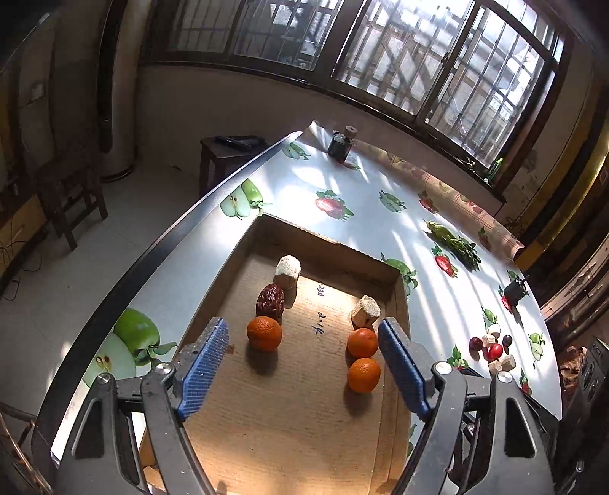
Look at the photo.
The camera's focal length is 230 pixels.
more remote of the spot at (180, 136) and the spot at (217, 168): The spot at (180, 136).
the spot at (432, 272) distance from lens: 0.389 meters.
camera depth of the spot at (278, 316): 0.220 meters.
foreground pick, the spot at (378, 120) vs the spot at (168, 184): The spot at (378, 120).
